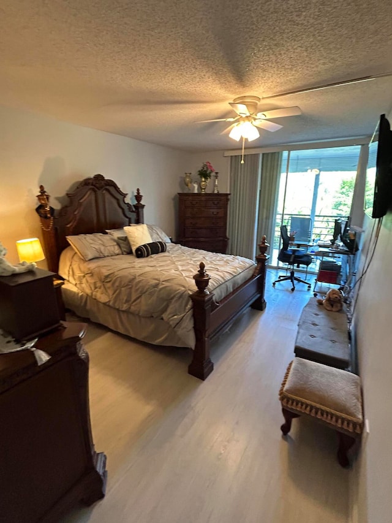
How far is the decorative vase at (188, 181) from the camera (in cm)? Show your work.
Endpoints: (188, 172), (188, 190)
Real size: about 34.5 cm
Apparent size = 190 - 172 = 18 px
Focal length: about 240 px
Depth = focal length * real size / apparent size = 240 * 34.5 / 18 = 460.0 cm
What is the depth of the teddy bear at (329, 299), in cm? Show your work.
Endpoints: (317, 300), (343, 300)
Real size: about 26.3 cm
Apparent size = 343 - 317 = 26 px
Depth = focal length * real size / apparent size = 240 * 26.3 / 26 = 242.8 cm
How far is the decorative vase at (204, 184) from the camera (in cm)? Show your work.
Endpoints: (205, 177), (201, 192)
Real size: about 29.2 cm
Apparent size = sqrt((205 - 201)^2 + (192 - 177)^2) = 16 px
Depth = focal length * real size / apparent size = 240 * 29.2 / 16 = 438.0 cm
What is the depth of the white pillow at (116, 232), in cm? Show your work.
Endpoints: (105, 233), (124, 231)
Real size: about 26.9 cm
Apparent size = sqrt((124 - 105)^2 + (233 - 231)^2) = 19 px
Depth = focal length * real size / apparent size = 240 * 26.9 / 19 = 339.8 cm
